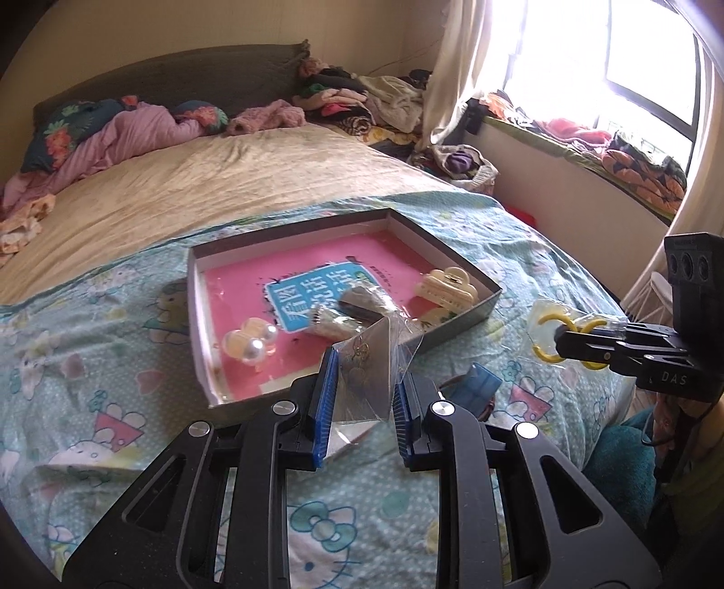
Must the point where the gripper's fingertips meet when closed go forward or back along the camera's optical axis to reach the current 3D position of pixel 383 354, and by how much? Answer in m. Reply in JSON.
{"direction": "back", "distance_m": 0.028}

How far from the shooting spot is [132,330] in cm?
21.8

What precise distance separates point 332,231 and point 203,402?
11.22 inches

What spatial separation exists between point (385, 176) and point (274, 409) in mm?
714

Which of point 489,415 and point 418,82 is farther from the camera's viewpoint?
point 418,82

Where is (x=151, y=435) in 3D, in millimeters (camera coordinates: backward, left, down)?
(-151, 167, 116)

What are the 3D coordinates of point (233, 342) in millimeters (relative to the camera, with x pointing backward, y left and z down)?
(-202, 102, 42)

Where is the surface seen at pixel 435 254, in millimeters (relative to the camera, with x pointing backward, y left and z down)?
(-367, -100, -47)

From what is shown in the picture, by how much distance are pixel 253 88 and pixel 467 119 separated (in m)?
1.52

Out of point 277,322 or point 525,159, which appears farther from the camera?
point 525,159

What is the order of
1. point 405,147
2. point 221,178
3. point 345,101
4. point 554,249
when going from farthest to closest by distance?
1. point 405,147
2. point 345,101
3. point 221,178
4. point 554,249

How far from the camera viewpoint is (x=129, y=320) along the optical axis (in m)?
0.23

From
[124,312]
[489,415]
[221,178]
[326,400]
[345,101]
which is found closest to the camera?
[326,400]

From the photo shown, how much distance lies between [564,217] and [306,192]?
5.096 feet

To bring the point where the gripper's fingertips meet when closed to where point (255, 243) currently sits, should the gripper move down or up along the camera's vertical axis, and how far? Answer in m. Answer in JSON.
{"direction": "up", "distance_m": 0.094}

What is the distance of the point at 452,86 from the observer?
1372 millimetres

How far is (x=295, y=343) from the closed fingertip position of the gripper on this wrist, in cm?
13.3

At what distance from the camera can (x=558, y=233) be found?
1.38 metres

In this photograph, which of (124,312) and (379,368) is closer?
(379,368)

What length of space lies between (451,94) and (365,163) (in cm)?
120.0

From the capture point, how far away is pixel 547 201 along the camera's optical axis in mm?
1381

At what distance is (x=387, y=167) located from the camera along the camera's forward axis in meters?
0.78

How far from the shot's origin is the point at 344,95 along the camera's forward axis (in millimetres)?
1384

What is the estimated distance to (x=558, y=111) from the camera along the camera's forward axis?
1.31m

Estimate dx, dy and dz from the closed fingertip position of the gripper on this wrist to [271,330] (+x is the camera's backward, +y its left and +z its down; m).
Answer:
(-0.094, 0.075, 0.000)

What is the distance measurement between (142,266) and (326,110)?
1.53 m

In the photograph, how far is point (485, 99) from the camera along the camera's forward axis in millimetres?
1532
